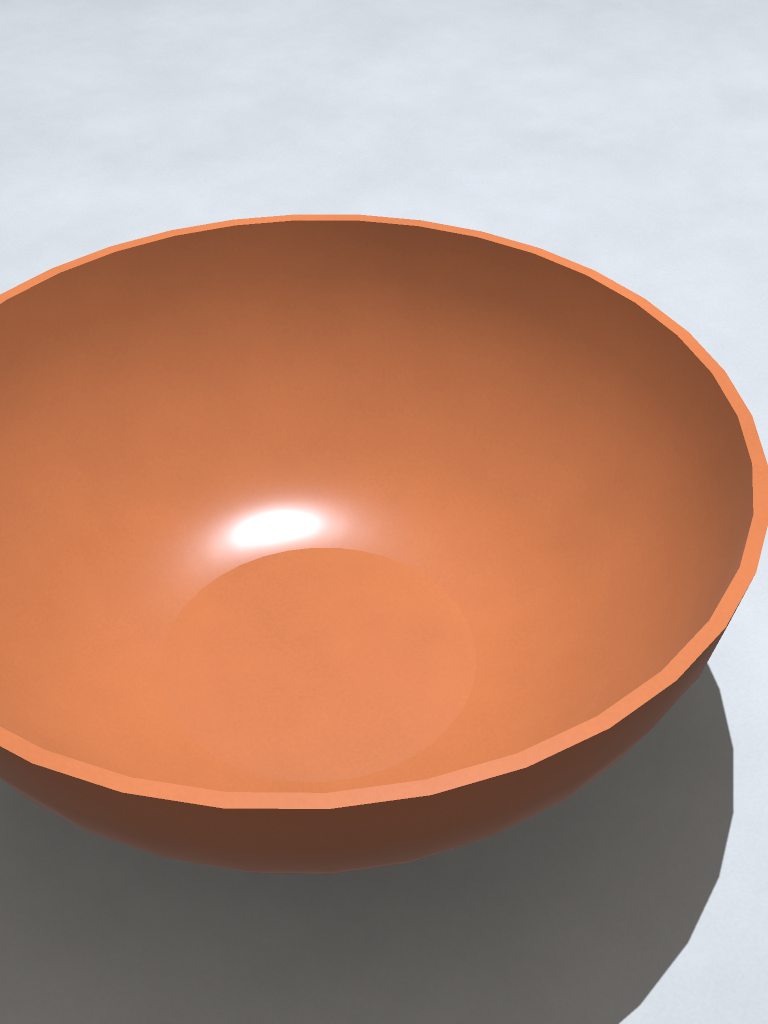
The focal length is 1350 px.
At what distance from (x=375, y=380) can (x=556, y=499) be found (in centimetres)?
5.8

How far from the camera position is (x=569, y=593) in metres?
0.313

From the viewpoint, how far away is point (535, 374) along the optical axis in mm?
333

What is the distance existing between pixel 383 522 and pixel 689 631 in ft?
0.334

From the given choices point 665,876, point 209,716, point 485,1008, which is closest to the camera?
point 485,1008

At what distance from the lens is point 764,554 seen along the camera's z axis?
34.3cm

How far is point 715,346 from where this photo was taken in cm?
41.3

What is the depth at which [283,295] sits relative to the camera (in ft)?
1.130

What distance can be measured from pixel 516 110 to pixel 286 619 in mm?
295

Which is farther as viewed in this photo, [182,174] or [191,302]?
[182,174]

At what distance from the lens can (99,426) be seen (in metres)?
0.332

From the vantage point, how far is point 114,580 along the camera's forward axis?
12.71 inches

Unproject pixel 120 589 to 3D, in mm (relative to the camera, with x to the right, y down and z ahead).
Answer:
(-63, 19, 323)

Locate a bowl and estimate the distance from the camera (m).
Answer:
[351, 536], 0.341 m

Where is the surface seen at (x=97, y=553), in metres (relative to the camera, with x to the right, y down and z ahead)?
(-0.069, 0.010, 0.324)

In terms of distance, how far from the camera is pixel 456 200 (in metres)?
0.483
